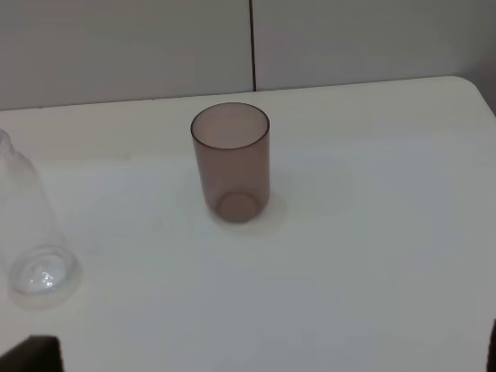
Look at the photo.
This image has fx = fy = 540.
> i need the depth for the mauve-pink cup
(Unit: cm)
About 45.8 centimetres.
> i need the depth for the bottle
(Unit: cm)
About 40.9 centimetres.
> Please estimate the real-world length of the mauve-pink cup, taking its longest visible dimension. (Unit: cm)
About 11.2 centimetres.
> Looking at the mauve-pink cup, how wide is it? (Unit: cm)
About 6.3 centimetres.
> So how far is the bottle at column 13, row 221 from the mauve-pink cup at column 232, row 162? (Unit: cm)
About 17.5 centimetres.
